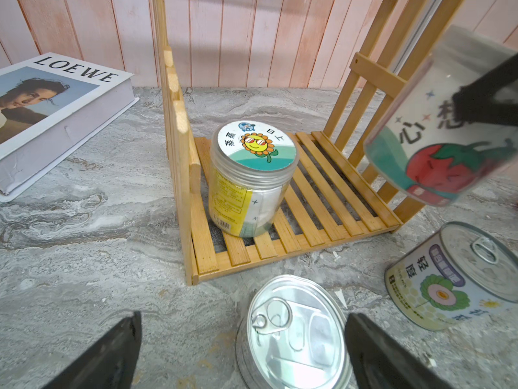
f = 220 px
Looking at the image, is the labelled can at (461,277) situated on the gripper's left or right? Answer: right
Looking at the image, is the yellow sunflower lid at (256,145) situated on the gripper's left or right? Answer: right
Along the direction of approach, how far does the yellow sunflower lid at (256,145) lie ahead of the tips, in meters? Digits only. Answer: 0.14
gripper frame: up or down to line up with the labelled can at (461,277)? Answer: down
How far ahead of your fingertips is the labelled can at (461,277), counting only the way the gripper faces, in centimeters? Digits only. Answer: 7
